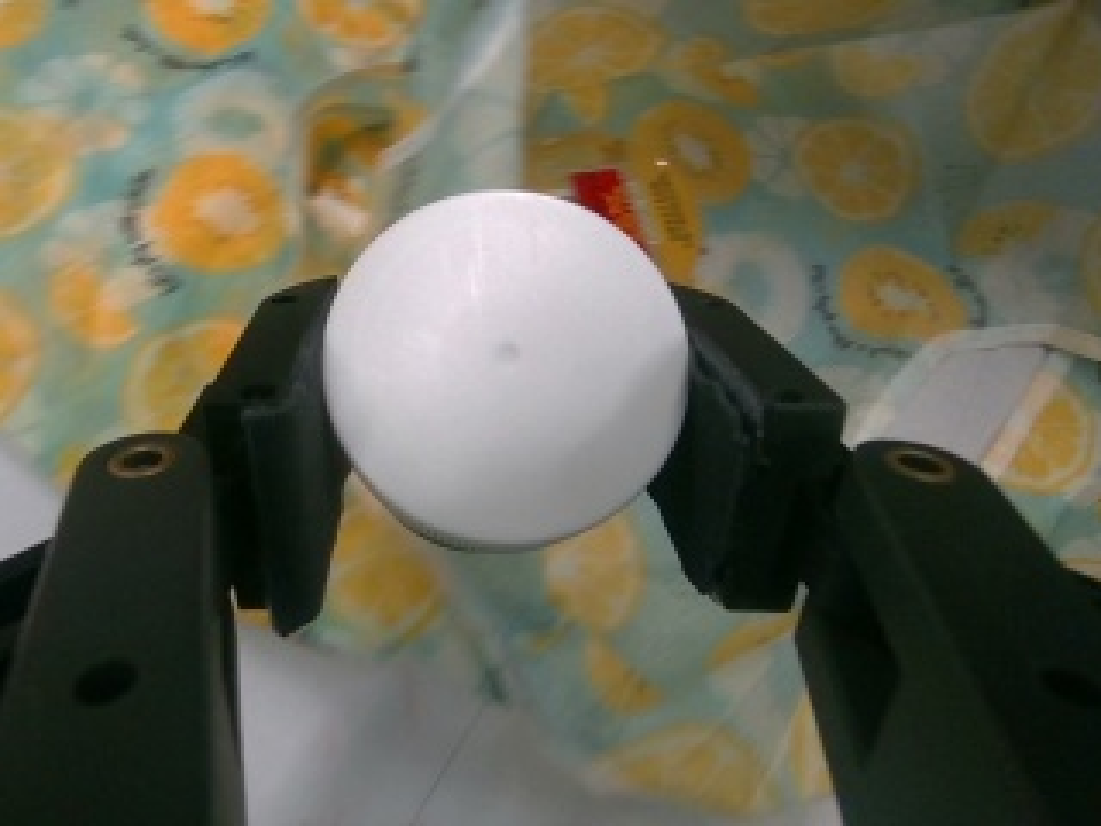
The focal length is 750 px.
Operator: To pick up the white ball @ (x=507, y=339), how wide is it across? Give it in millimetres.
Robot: 45 millimetres
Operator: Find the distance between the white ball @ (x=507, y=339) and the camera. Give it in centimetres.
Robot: The depth is 9.2 centimetres.
